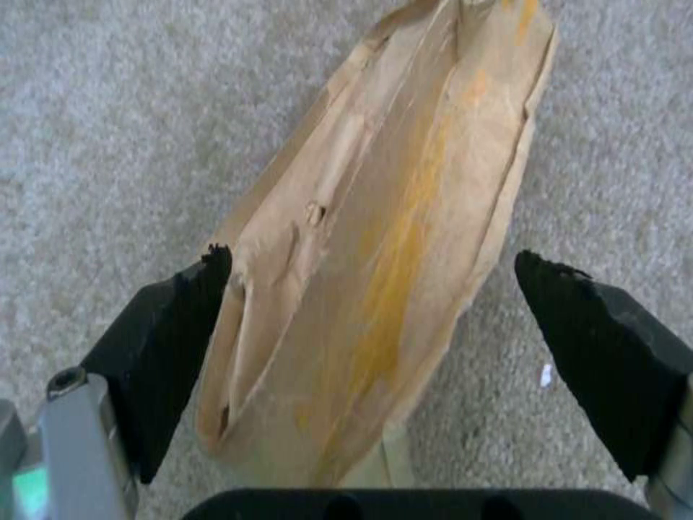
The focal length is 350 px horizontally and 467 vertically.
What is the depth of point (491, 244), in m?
0.126
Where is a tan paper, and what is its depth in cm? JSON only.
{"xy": [364, 239], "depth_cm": 10.5}
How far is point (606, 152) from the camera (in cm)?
17.0
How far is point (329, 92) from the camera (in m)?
0.150
